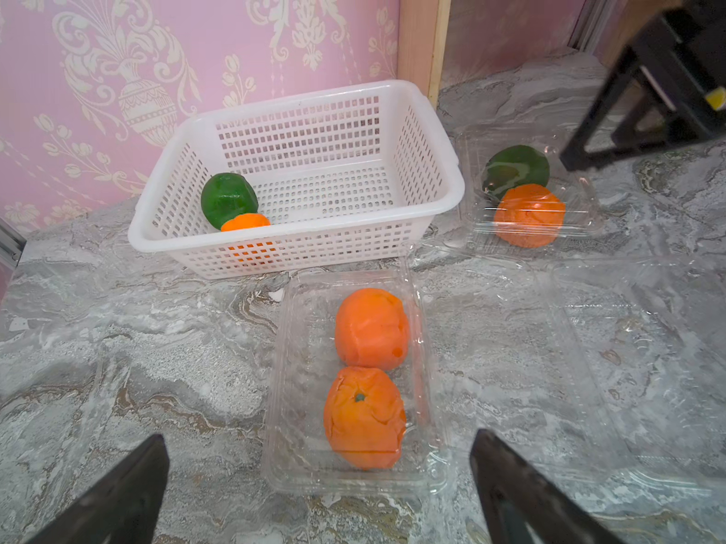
<question>Starting from the middle of the photo, should the arm slide left or right to touch the green orange near (514,167)?</question>
<answer>Right</answer>
<question>Which direction in the camera image, right or left, would you advise sending the gripper so it ends up nearer the bright orange near (530,214)?</question>
<answer>Right</answer>
